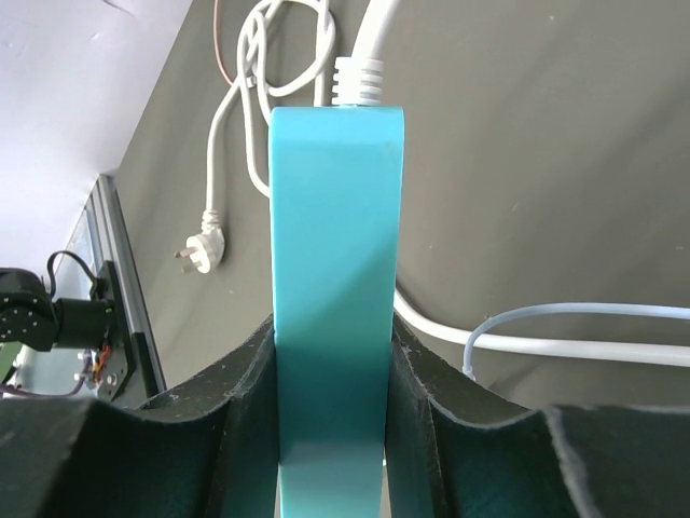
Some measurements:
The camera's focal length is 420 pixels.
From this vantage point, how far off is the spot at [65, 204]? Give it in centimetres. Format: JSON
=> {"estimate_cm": 73.7}
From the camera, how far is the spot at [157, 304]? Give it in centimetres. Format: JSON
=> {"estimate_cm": 48.1}
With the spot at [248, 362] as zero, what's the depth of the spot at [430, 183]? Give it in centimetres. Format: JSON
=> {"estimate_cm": 15.3}
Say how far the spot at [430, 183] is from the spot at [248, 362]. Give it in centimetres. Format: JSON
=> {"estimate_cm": 18.3}
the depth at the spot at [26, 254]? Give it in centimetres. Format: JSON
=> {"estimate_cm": 76.7}
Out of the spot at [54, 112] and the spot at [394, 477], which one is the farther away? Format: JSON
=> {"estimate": "spot at [54, 112]"}
